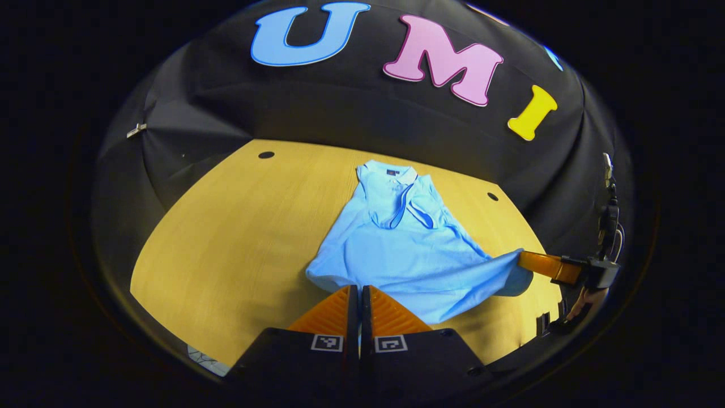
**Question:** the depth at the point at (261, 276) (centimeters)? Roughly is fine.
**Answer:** I'd estimate 22 cm.

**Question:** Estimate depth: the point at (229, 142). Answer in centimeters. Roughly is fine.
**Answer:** 50 cm from the camera.

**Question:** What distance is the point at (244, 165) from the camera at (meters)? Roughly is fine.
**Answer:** The point at (244, 165) sits about 0.43 m away.

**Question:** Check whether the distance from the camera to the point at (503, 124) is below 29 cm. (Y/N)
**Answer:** N

